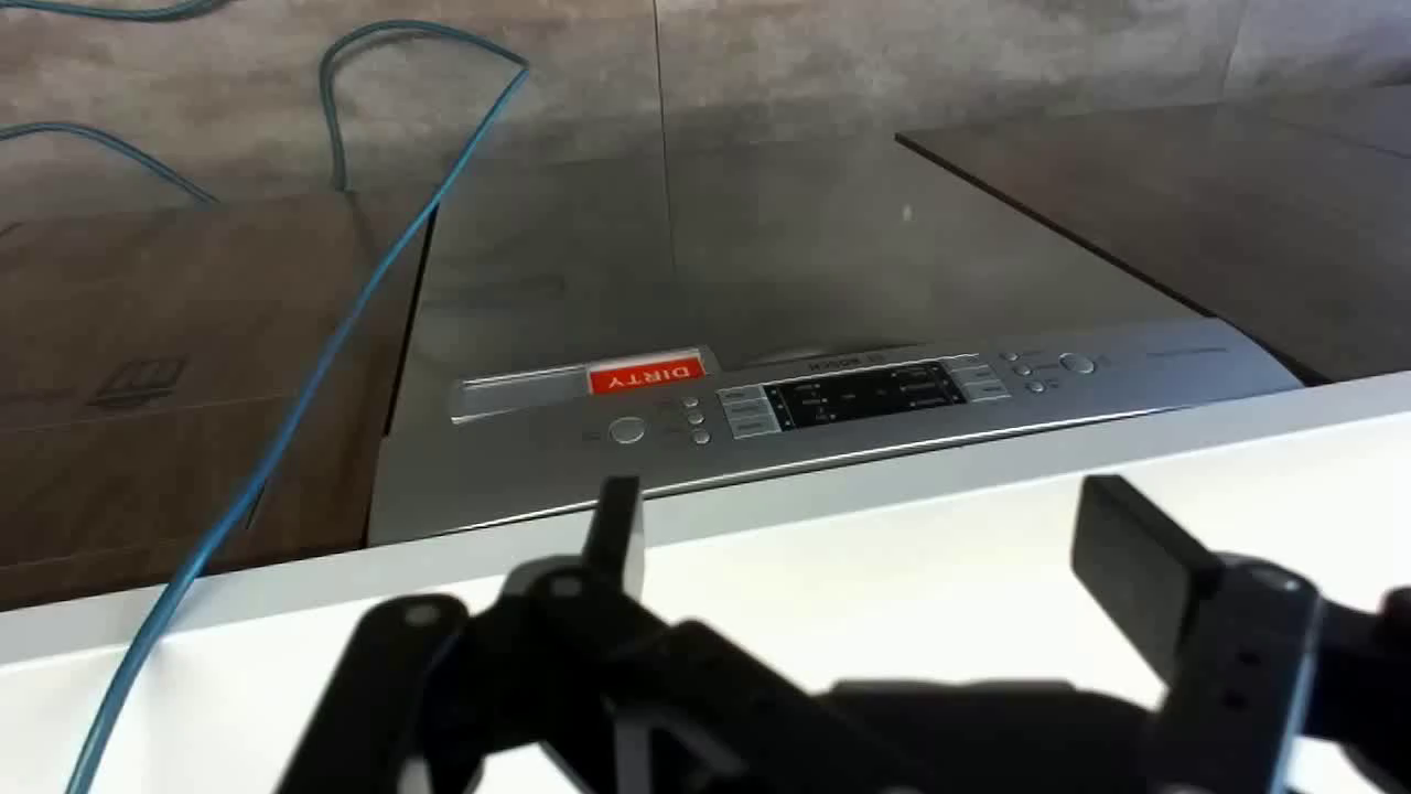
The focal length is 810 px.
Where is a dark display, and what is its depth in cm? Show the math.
Location: (894, 389)
Edge pixels: (773, 408), (950, 380)
Apparent span = √((950 - 773)² + (408 - 380)²) = 179 px
Real span ≈ 11.7 cm
Distance = focal length · real span / apparent span = 810 · 11.7 / 179 = 52.9 cm
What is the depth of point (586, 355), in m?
0.578
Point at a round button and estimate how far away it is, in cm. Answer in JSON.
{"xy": [629, 428], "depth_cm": 48.3}
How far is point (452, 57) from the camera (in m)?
1.043
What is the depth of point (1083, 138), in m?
1.055
